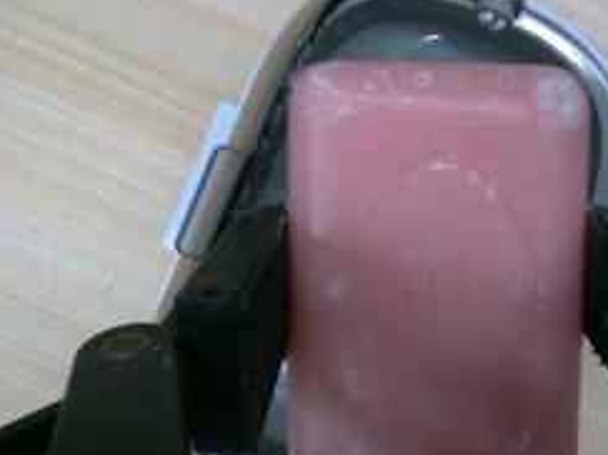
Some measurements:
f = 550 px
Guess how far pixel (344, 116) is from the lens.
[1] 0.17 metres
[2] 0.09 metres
[2] 0.09 metres

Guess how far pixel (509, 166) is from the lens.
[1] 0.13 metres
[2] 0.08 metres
[2] 0.08 metres

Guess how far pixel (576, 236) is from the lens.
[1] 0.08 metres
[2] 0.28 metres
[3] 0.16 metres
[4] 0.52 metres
[1] 0.08 metres

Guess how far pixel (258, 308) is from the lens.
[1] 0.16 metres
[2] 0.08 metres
[2] 0.08 metres

